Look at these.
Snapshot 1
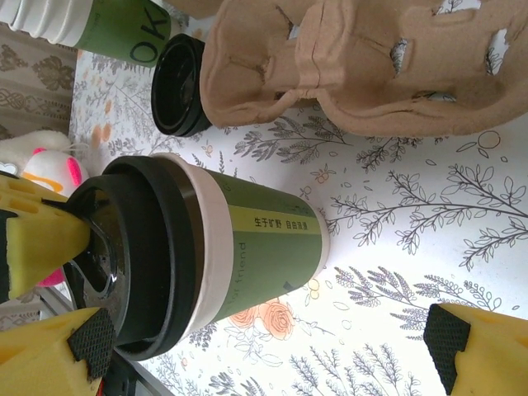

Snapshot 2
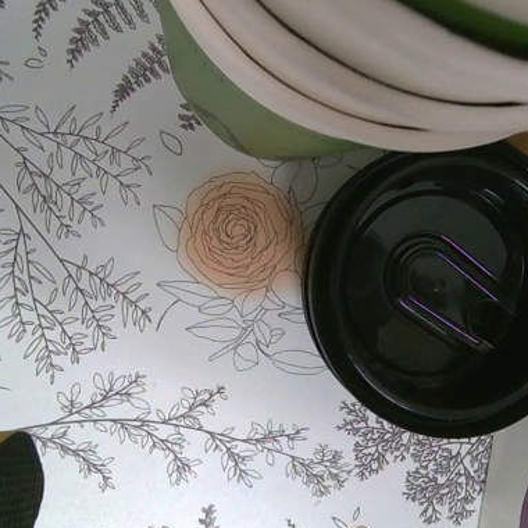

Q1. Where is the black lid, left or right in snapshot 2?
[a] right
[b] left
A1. [a] right

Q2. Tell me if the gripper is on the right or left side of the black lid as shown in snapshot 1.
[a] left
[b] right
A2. [b] right

